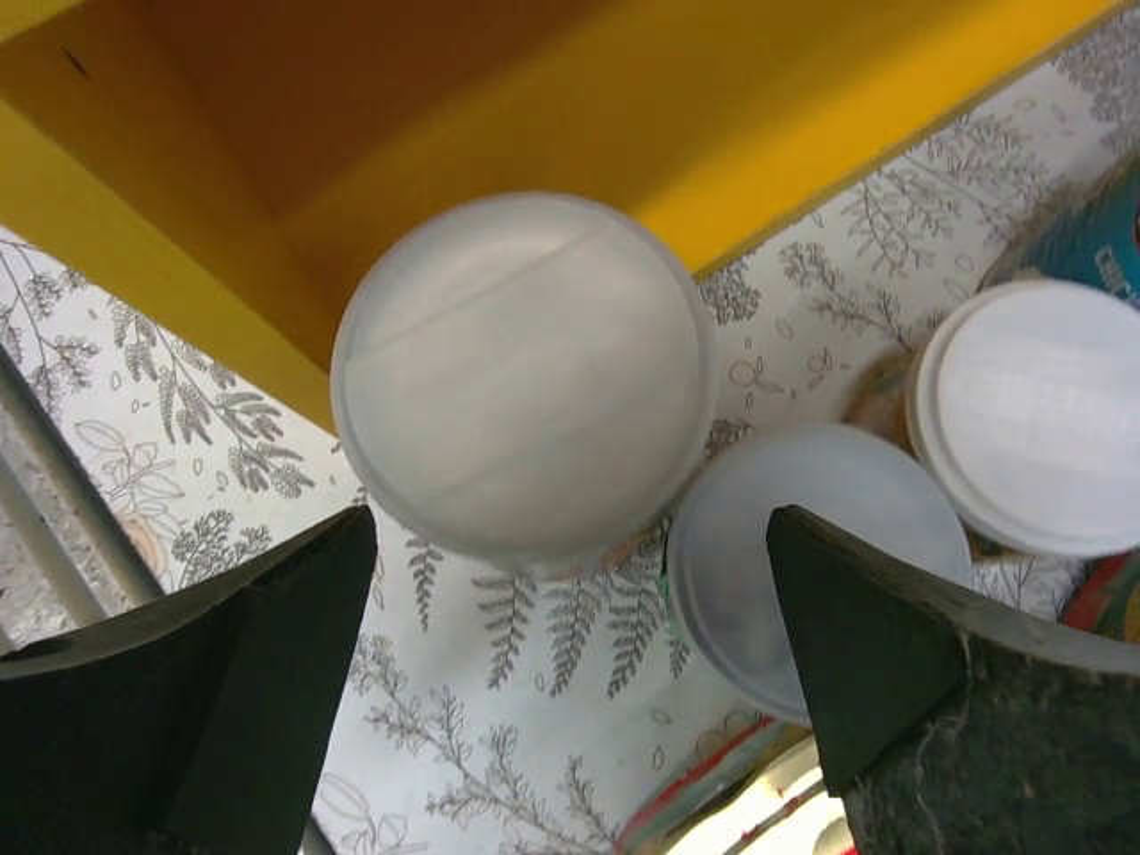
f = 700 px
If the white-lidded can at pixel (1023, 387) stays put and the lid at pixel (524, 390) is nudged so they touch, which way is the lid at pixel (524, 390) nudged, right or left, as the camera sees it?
right

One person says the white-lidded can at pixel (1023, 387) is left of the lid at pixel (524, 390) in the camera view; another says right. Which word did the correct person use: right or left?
right

